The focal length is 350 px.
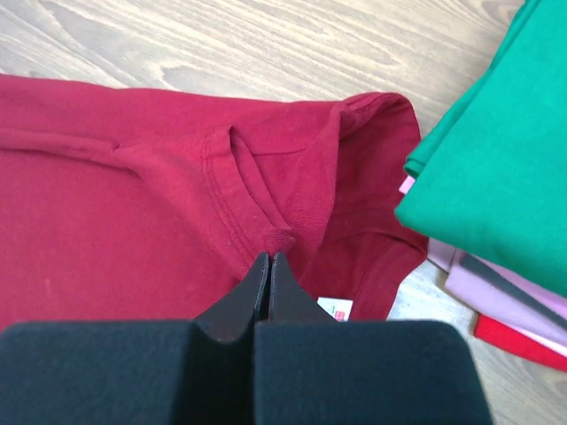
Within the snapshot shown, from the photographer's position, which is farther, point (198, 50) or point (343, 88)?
point (198, 50)

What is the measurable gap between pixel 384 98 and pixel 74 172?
28.6 centimetres

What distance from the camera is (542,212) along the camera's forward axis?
16.0cm

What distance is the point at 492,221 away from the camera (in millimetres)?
169

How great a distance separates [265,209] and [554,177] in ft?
0.571

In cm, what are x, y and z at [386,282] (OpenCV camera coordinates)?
(7.2, 4.9, 24.8)

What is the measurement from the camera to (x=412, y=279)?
0.255 meters

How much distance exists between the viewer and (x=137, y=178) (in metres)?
0.311

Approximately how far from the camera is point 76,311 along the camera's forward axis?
0.984 feet

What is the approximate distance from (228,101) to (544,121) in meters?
0.229

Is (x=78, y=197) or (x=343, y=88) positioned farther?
(x=78, y=197)

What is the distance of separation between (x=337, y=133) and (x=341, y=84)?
0.251ft

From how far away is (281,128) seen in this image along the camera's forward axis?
280 mm

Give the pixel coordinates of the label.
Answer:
(335, 308)

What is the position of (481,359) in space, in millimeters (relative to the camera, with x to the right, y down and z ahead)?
(135, 100, 237)

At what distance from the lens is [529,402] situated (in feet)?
0.745

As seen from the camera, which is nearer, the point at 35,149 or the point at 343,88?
the point at 343,88

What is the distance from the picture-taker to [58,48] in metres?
0.364
